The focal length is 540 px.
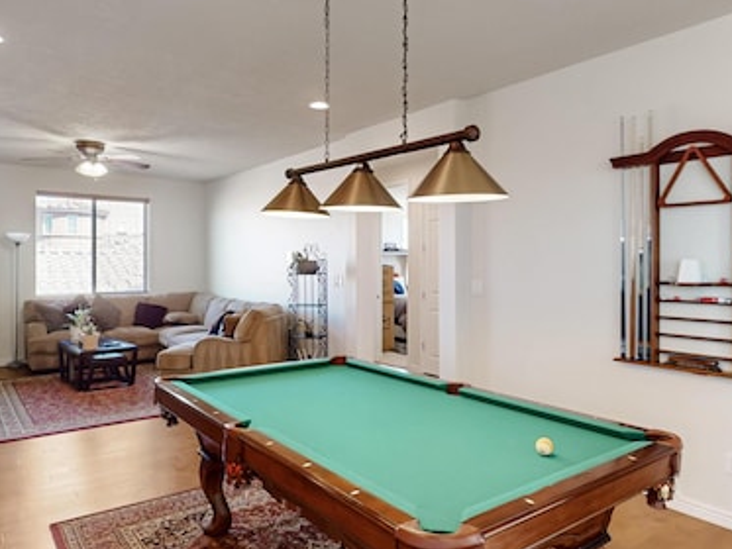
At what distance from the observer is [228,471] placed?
1.92 metres

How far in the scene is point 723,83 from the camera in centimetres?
301

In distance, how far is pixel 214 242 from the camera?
8347 mm

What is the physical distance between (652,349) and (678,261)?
53cm

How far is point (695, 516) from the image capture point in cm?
318

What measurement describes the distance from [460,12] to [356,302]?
3.22 metres

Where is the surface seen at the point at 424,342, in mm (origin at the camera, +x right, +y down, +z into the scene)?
(656, 780, 6361)

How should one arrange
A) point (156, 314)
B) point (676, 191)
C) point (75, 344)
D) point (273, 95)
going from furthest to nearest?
1. point (156, 314)
2. point (75, 344)
3. point (273, 95)
4. point (676, 191)

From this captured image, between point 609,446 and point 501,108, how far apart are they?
2835 mm

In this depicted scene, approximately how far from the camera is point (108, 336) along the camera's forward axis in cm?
679

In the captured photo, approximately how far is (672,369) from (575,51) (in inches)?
78.1

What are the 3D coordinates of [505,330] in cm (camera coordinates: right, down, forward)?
(101, 41, 409)

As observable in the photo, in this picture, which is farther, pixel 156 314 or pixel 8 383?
pixel 156 314

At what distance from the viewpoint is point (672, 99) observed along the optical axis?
3.21 metres

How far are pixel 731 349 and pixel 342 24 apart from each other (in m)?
2.73

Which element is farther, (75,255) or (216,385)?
(75,255)

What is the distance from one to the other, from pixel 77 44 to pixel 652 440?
3538 millimetres

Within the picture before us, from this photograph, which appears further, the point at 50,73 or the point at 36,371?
the point at 36,371

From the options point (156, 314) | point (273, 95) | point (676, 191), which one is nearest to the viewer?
point (676, 191)

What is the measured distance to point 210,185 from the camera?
8.47 m

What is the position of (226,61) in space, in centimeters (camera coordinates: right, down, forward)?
(-92, -139, 343)

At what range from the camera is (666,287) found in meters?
3.25

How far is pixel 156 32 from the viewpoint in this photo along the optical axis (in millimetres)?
2971
